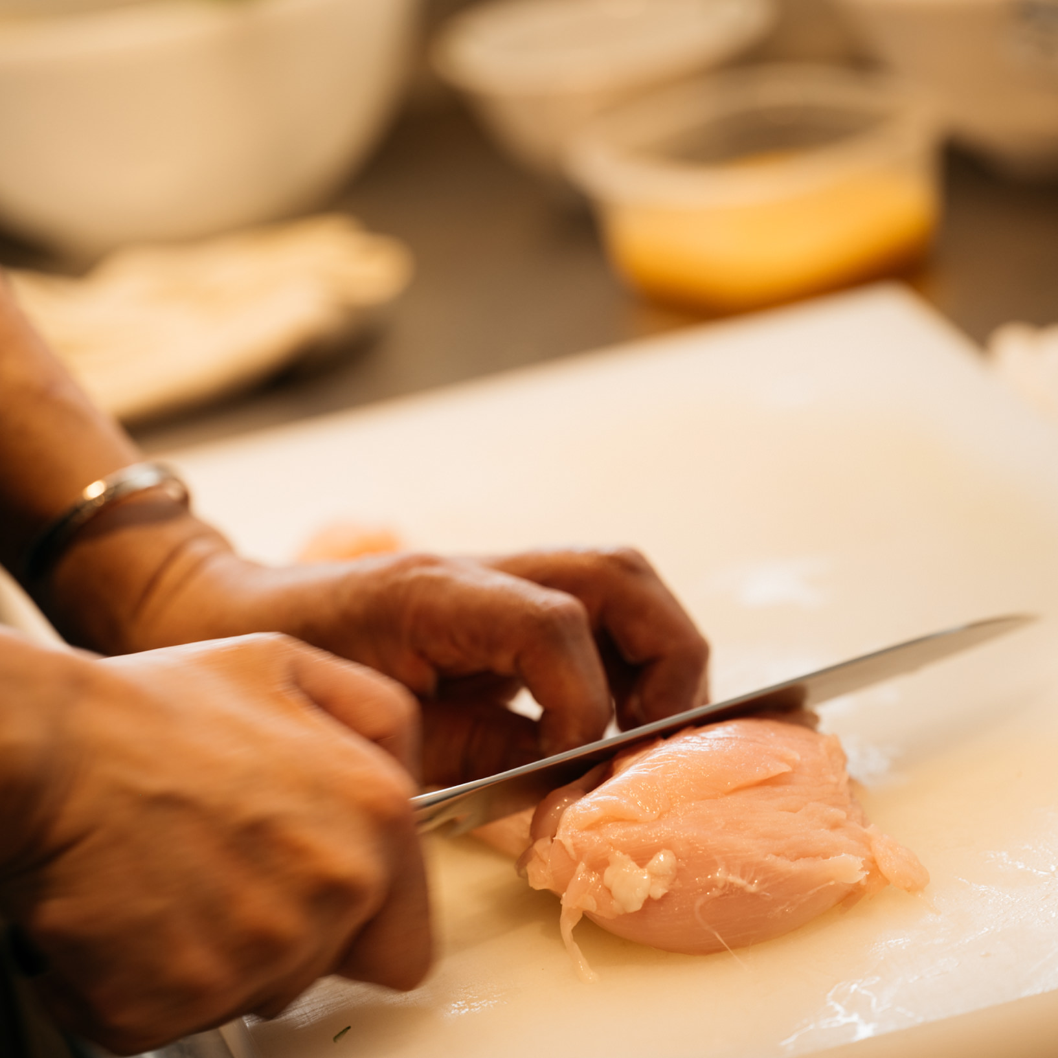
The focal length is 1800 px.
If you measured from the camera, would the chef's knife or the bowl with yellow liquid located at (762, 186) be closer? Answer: The chef's knife
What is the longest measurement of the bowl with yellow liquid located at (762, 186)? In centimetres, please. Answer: Around 15.6 cm
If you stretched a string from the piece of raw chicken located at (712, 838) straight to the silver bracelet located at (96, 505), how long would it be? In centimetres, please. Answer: Around 21.5 cm
